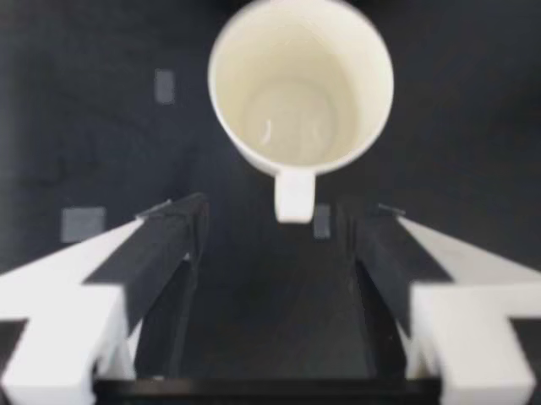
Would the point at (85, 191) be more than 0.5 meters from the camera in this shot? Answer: no
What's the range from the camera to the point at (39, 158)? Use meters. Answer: 0.307 meters
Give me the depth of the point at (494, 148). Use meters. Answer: 0.318 meters
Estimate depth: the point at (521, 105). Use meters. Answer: 0.321 meters
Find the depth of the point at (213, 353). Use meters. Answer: 0.303 meters
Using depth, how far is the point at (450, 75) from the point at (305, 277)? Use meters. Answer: 0.148 meters
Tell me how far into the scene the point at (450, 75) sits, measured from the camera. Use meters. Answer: 0.321 meters
